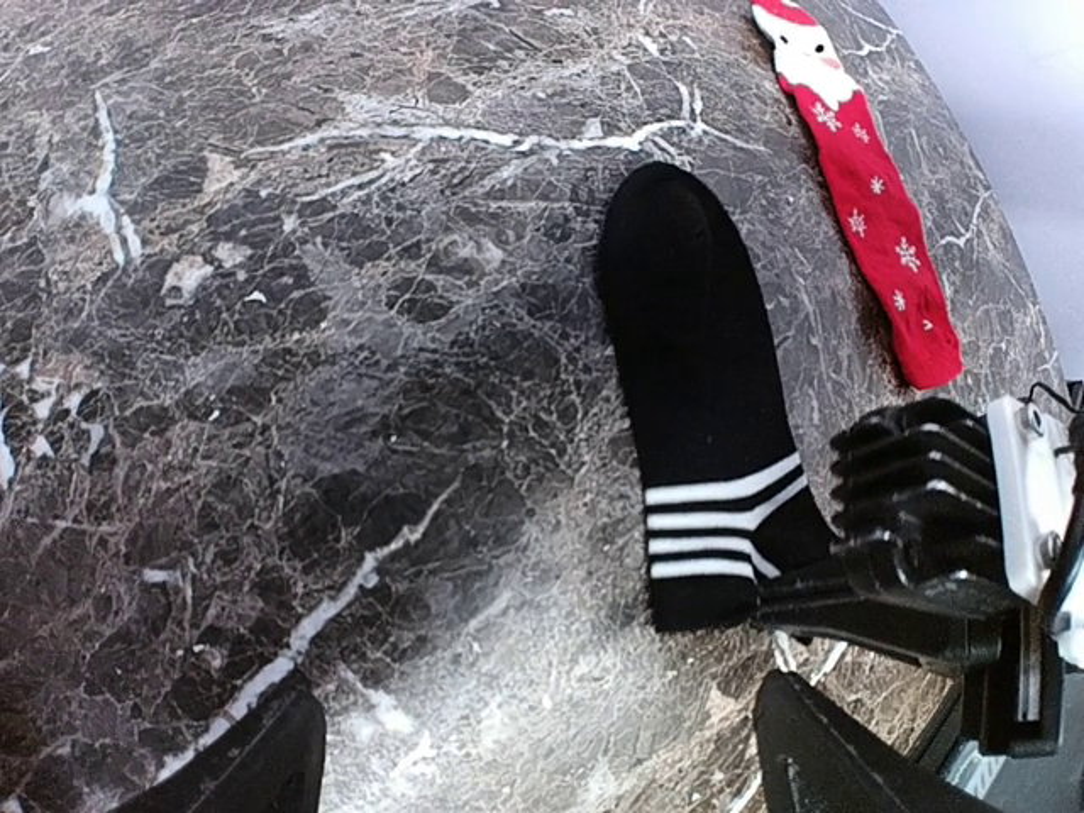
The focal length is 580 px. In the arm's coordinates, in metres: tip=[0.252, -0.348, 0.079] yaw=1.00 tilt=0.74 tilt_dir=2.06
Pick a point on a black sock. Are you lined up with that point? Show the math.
Black sock: pixel (691, 381)
Going straight down, the gripper lands at: (441, 650)
Gap right in the picture ≈ 0.089 m
Gap up in the picture ≈ 0.085 m
Picture right, in the arm's axes = (cos(yaw), sin(yaw)) = (cos(1.00), sin(1.00)) = (0.540, 0.841)
Picture up, in the arm's axes = (-sin(yaw), cos(yaw)) = (-0.841, 0.540)
Move = gap right · picture right + gap up · picture up = 0.089 · (0.540, 0.841) + 0.085 · (-0.841, 0.540) = (-0.023, 0.121) m
Target = tip + move = (0.252, -0.348) + (-0.023, 0.121) = (0.229, -0.227) m
Distance to move = √((-0.023)² + 0.121²) = 0.123 m
Lined up (within 0.02 m)? 0.123 ≥ 0.02, so no
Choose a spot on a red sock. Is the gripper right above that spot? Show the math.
Red sock: pixel (864, 187)
Going straight down, the gripper lands at: (441, 650)
Gap right in the picture ≈ 0.223 m
Gap up in the picture ≈ 0.205 m
Picture right, in the arm's axes = (cos(yaw), sin(yaw)) = (cos(1.00), sin(1.00)) = (0.540, 0.841)
Picture up, in the arm's axes = (-sin(yaw), cos(yaw)) = (-0.841, 0.540)
Move = gap right · picture right + gap up · picture up = 0.223 · (0.540, 0.841) + 0.205 · (-0.841, 0.540) = (-0.052, 0.298) m
Target = tip + move = (0.252, -0.348) + (-0.052, 0.298) = (0.200, -0.050) m
Distance to move = √((-0.052)² + 0.298²) = 0.303 m
Lined up (within 0.02 m)? 0.303 ≥ 0.02, so no
